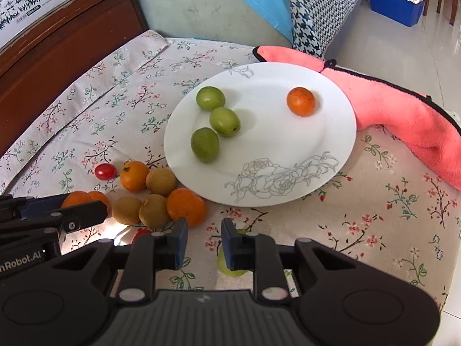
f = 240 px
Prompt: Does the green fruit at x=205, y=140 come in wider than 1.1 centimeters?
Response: Yes.

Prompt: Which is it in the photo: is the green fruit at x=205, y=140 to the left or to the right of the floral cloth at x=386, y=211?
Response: left

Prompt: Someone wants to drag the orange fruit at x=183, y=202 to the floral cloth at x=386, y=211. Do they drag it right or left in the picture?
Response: right

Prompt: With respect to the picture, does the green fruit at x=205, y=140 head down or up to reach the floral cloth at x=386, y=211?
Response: down

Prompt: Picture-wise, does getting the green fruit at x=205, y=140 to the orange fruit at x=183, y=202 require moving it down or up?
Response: down

